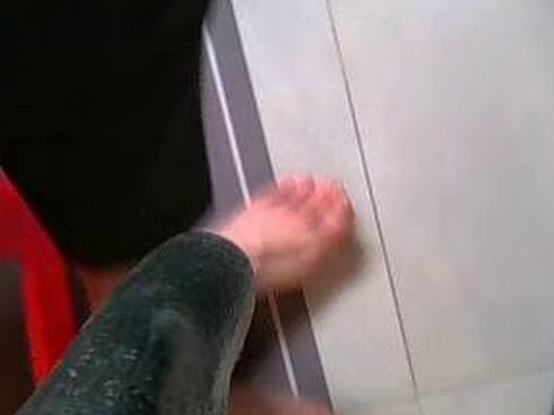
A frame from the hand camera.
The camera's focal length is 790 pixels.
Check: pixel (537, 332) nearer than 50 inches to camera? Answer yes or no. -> yes
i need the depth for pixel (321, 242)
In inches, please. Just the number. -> 26.8
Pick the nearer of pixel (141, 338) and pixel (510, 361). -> pixel (141, 338)
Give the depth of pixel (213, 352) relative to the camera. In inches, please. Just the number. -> 3.3
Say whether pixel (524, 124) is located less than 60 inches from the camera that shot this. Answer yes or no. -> yes
